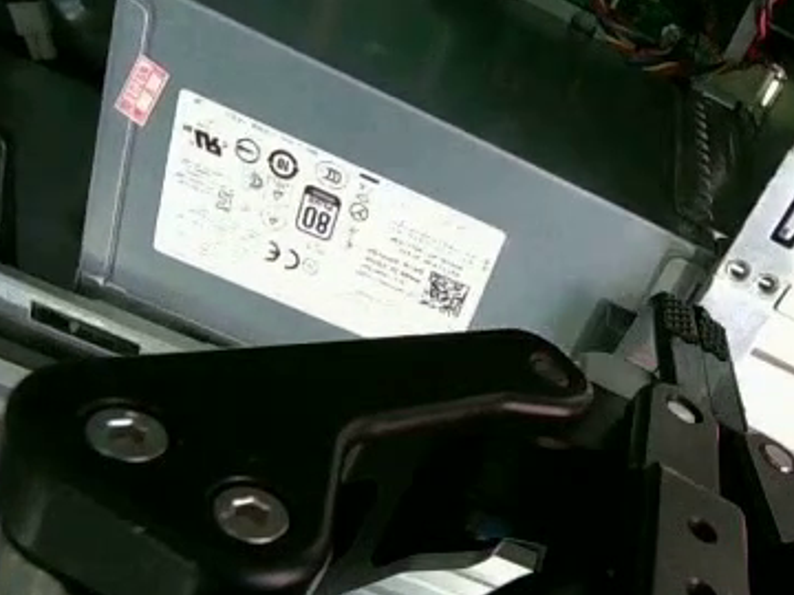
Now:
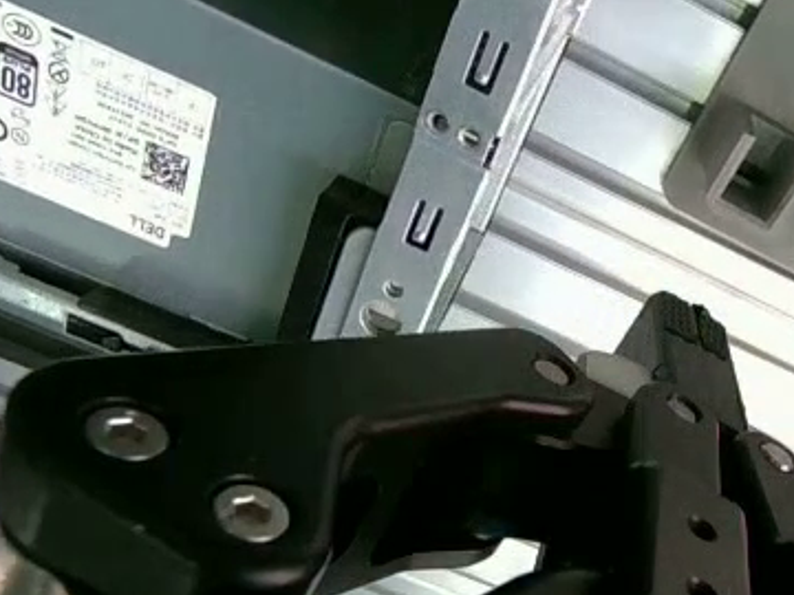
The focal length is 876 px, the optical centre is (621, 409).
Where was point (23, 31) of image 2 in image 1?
[332, 176]
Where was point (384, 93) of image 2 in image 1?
[668, 234]
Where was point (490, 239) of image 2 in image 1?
hidden
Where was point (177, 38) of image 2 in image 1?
[478, 183]
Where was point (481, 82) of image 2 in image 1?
[785, 238]
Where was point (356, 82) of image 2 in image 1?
[643, 224]
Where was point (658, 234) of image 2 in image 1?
out of view
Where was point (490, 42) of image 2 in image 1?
out of view
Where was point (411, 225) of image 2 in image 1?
hidden
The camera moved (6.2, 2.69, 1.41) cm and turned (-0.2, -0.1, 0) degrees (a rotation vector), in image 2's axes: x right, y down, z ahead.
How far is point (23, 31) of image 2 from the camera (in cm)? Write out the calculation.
Match in image 1: (332, 176)
Lens distortion: too large to triangulate
Estimated depth ≈ 18.4 cm
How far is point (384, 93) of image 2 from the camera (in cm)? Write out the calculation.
Match in image 1: (668, 234)
Lens distortion: small
Corrected for the turn = (668, 234) rotated by (0.2, 0.1, 0) degrees = (670, 231)
Shift in x = 670 − 384 = 286 px
Pixels from centre = 670 − 621 = 49 px
Depth = (focal length × move right − pixels from centre × move ahead) / shift = (876 × 6.2 − 49 × 1.41) / 286 = (5431.2 − 69.09) / 286 = 5362.11 / 286 = 18.7 cm
